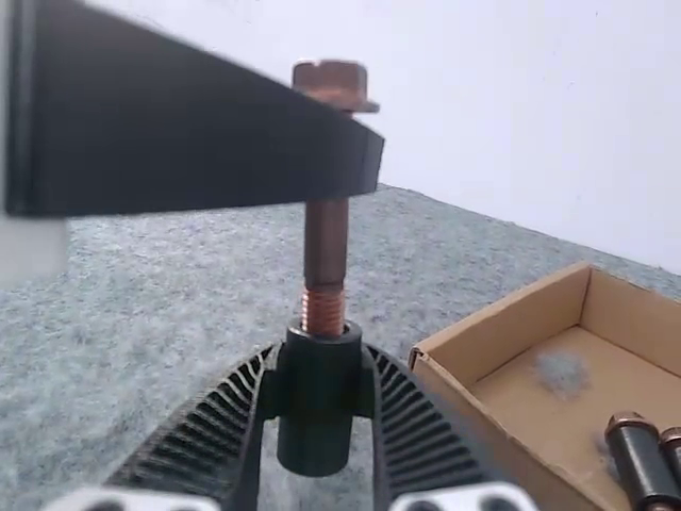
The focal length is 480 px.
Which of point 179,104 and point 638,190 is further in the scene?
point 638,190

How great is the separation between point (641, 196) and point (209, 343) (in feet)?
1.097

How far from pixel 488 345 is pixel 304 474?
13.6 cm

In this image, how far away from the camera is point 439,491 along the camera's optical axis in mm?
76

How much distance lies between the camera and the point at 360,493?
184 millimetres

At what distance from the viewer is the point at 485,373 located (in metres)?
0.239

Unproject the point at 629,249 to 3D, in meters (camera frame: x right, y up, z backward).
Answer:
(0.224, 0.005, -0.387)

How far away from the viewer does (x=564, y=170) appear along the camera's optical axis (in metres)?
0.402

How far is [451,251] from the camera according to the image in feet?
1.237

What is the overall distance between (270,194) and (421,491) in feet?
0.173

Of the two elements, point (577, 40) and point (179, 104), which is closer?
point (179, 104)

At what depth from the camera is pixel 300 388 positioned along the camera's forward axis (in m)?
0.114

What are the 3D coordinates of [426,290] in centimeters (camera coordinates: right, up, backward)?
(5.0, -2.3, -32.1)

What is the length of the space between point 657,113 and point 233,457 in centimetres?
38.7

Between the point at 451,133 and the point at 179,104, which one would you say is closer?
the point at 179,104

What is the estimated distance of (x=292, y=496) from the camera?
0.181 meters

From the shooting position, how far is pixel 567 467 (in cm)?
19.9

